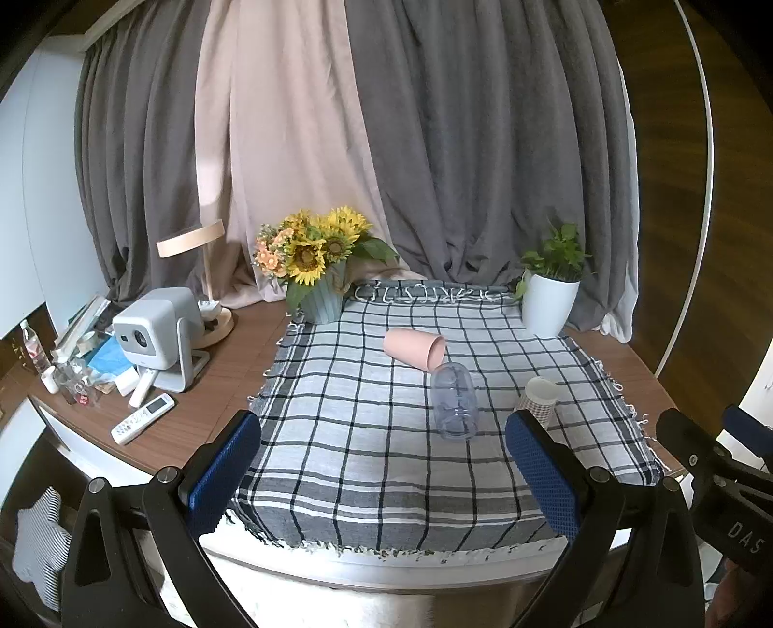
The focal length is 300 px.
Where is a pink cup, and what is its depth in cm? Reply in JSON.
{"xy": [414, 349], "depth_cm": 54.2}
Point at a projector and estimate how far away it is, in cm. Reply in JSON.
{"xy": [155, 338], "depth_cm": 42.4}
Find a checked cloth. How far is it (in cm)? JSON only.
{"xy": [353, 435], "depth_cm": 43.8}
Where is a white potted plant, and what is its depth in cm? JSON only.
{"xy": [551, 290], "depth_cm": 58.0}
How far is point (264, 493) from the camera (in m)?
0.340
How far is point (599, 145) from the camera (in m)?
0.441
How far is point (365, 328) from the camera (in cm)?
70.9
